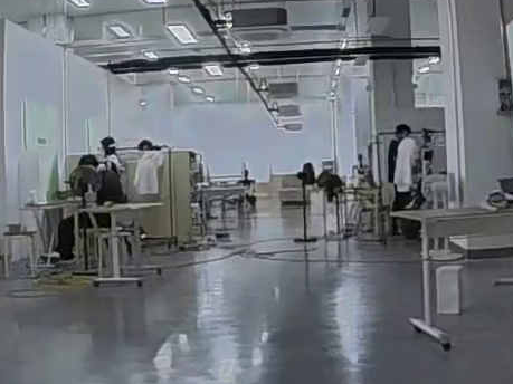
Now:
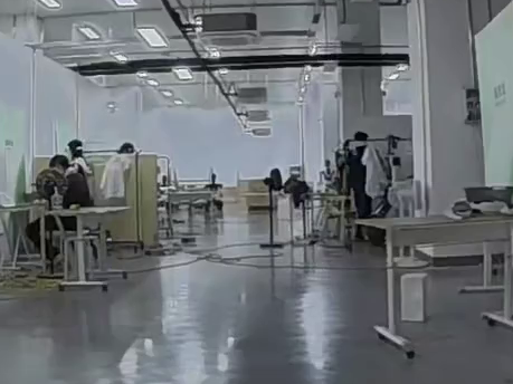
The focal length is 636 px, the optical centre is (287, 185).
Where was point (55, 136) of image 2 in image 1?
[87, 134]
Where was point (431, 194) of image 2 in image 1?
[465, 186]
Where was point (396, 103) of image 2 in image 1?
[428, 95]
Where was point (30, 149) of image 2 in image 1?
[63, 147]
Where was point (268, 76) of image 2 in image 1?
[299, 71]
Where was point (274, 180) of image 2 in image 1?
[307, 174]
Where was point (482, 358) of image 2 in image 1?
out of view
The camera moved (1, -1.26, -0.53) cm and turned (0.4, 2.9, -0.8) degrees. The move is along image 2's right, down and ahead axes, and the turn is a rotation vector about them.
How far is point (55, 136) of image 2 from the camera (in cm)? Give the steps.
Same point in image 1: (87, 134)
Lens distortion: too large to triangulate
Depth by eye: about 783.4 cm
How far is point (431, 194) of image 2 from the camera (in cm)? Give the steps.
Same point in image 1: (465, 186)
Lens distortion: small
Corrected for the turn = (465, 186) rotated by (-0.4, -2.9, 0.8) degrees = (431, 193)
Shift in y = 193 - 194 = -1 px, too small to triangulate
Depth by eye: about 624.3 cm
